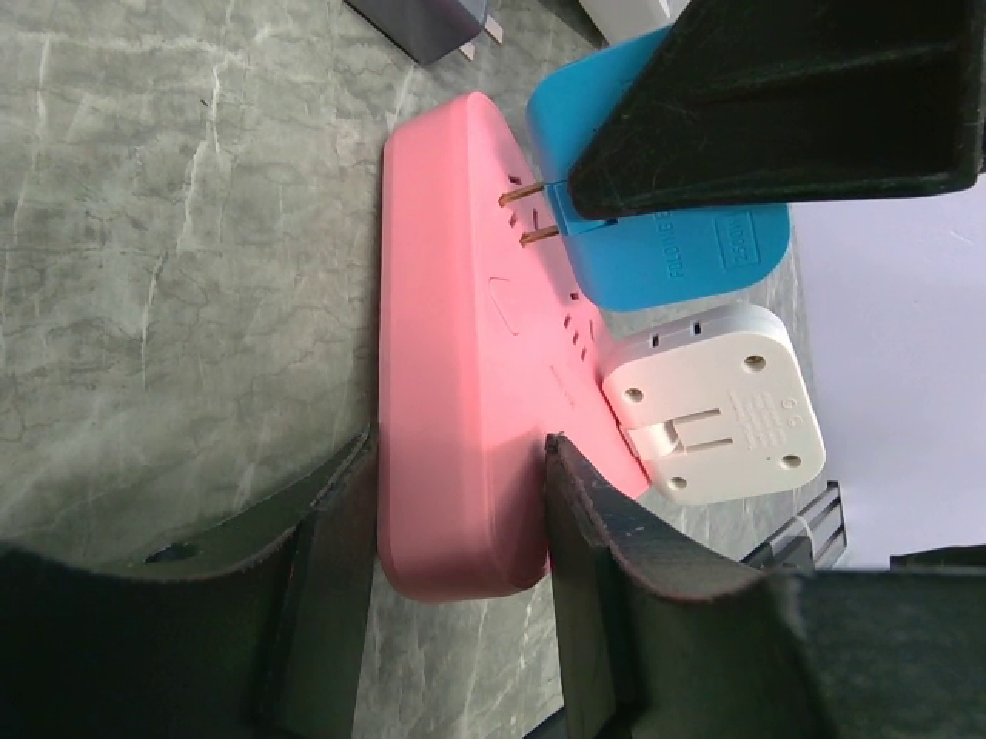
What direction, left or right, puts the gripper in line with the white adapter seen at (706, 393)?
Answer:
right
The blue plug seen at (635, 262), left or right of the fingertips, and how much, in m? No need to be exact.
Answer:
0.04 meters to the right
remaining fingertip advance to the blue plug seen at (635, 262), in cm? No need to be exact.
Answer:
4 centimeters
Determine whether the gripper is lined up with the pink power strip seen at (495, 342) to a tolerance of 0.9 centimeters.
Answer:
no
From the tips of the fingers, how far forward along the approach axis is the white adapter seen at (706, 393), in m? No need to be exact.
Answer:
0.04 meters
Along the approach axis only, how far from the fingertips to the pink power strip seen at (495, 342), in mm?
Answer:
16 millimeters
